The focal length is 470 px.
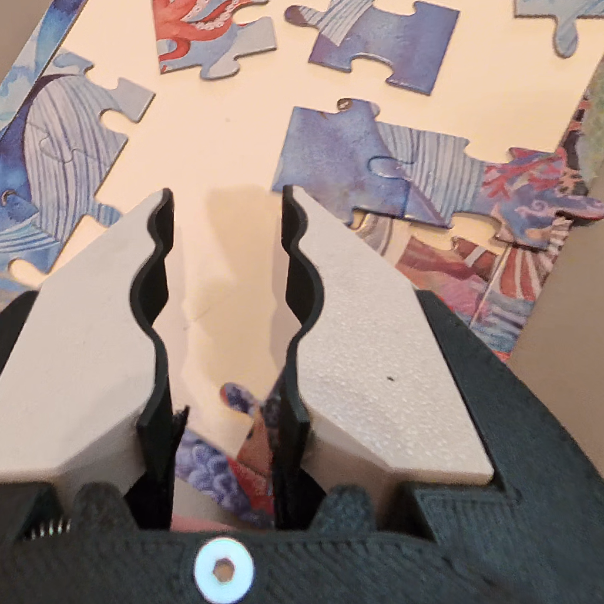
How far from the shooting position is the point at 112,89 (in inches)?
6.70

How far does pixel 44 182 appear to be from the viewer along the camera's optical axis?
167mm

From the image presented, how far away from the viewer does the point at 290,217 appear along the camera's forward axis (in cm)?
12.3

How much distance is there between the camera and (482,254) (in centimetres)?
17.3

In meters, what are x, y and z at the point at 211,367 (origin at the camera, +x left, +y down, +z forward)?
(0.034, 0.022, 0.168)

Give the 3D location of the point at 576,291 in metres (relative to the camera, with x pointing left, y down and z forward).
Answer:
(-0.087, -0.006, 0.173)

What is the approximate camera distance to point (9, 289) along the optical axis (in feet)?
0.542

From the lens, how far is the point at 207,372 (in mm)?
167

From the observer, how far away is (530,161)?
174mm

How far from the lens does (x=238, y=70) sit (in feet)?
0.565

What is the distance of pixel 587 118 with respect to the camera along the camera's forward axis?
17.6cm

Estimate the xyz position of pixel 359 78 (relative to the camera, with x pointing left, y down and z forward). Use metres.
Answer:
(-0.020, -0.085, 0.174)
